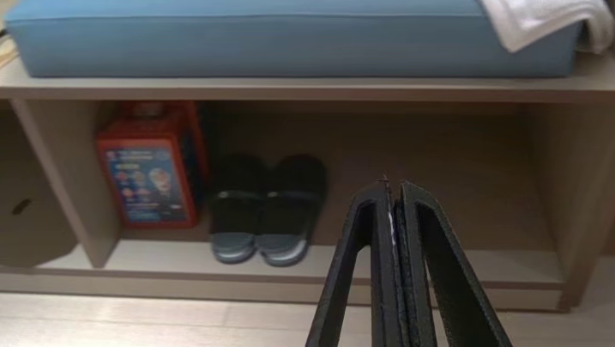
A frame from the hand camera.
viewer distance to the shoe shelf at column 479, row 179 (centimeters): 108
